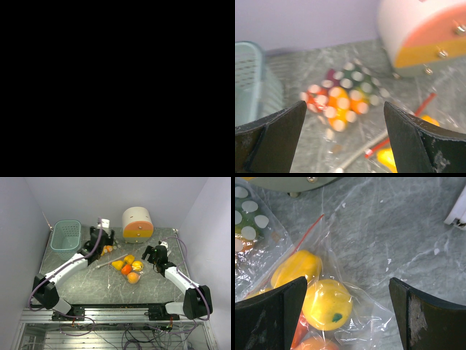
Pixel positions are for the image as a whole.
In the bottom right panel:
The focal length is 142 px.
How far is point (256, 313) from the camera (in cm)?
7.1
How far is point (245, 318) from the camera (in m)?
0.06
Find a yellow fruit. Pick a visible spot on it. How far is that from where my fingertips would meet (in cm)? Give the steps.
Where the fingertips would meet: at (350, 278), depth: about 14.9 cm
Yellow fruit: at (327, 303), depth: about 20.0 cm
Forward = object depth - fingertip depth = 20.0 - 14.9 = 5.1 cm
Right of the fingertips: about -3.4 cm
Down from the fingertips: about 4.2 cm
Total distance = sqrt(forward^2 + right^2 + down^2) = sqrt(5.1^2 + (-3.4)^2 + 4.2^2) = 7.4 cm
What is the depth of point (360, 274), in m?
0.27
